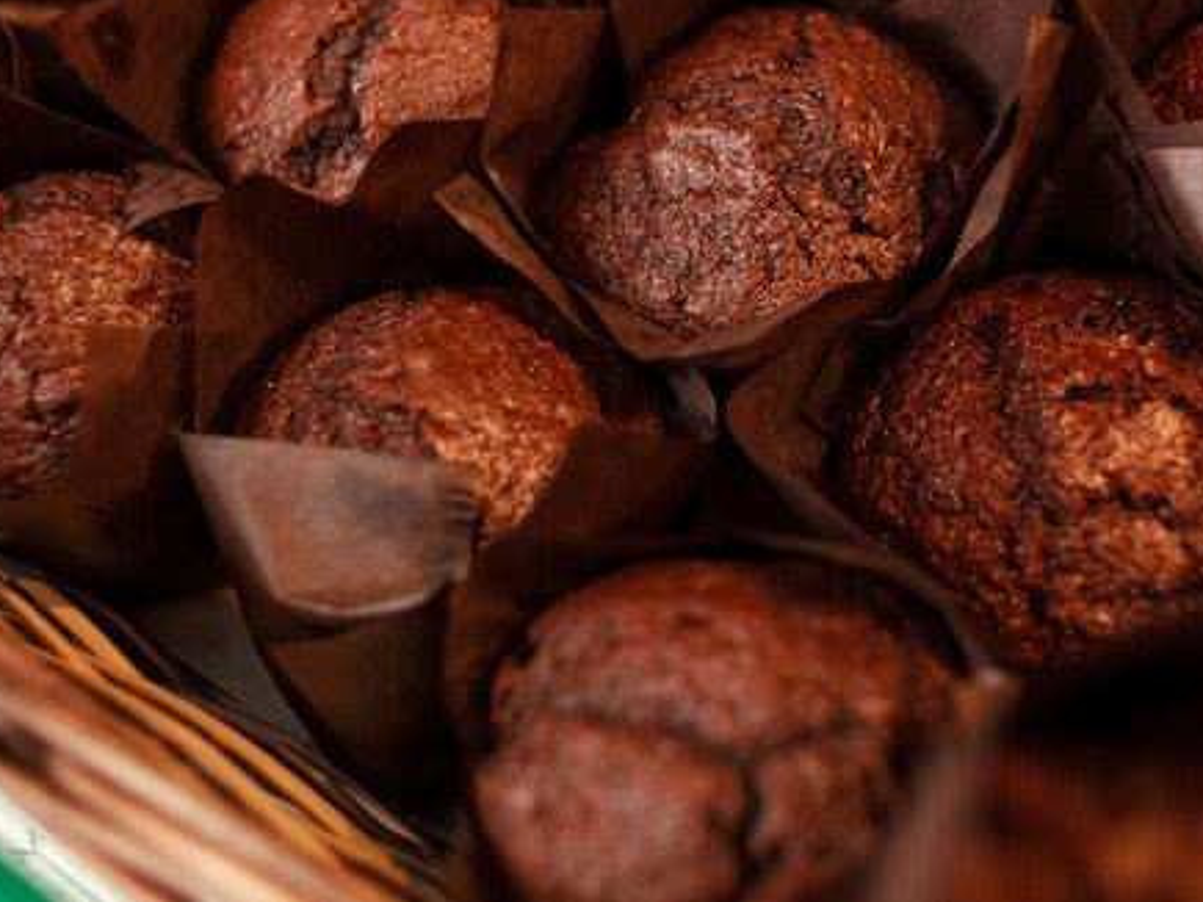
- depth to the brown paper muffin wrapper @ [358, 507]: 39 centimeters
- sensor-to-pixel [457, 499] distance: 39 centimeters
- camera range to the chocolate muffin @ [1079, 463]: 39 centimeters
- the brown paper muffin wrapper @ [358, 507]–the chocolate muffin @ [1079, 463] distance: 11 centimeters
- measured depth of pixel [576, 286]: 42 centimeters
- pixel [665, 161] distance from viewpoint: 42 centimeters
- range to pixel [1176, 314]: 41 centimeters
